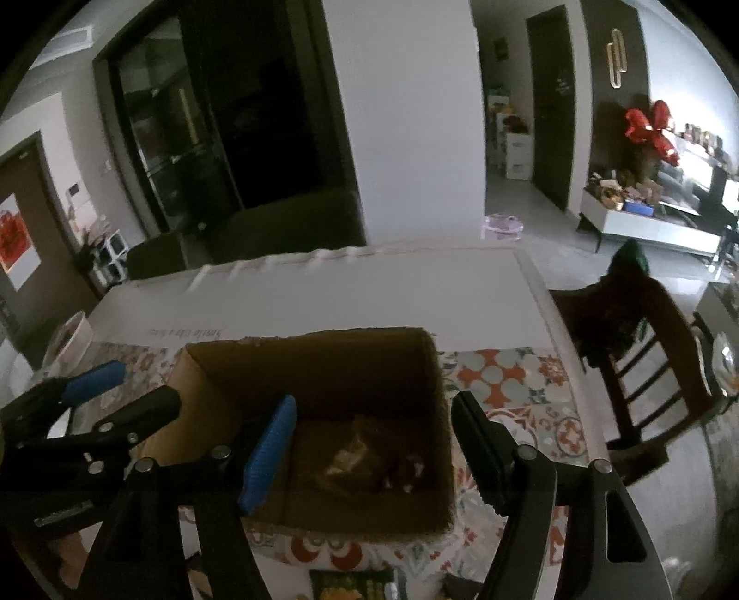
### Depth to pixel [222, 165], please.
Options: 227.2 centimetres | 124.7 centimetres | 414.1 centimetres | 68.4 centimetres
124.7 centimetres

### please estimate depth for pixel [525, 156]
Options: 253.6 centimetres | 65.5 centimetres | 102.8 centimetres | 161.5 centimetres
253.6 centimetres

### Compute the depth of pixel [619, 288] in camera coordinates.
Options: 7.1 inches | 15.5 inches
15.5 inches

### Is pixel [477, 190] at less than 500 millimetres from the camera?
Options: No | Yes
No

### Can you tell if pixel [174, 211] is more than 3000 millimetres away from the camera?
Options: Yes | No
No

